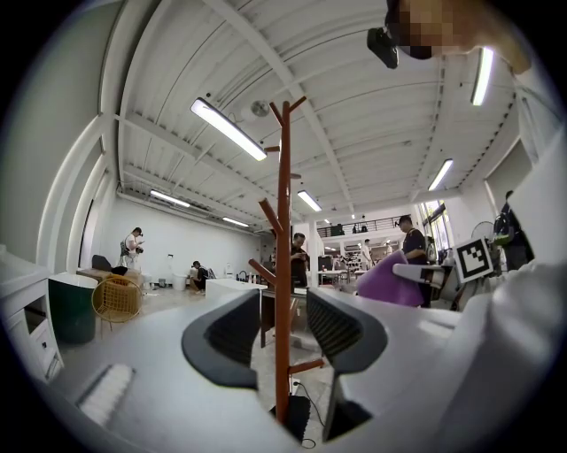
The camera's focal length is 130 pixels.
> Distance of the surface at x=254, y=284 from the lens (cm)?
278.8 cm from the camera.
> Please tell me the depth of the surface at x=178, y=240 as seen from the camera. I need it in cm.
365.1 cm or so.
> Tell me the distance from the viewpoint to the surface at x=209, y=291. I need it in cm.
Looks like 260.2 cm.
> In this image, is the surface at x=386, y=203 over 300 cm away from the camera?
yes
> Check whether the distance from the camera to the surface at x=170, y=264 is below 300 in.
yes
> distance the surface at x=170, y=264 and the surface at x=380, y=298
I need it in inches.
Best guess: 199.7 in.
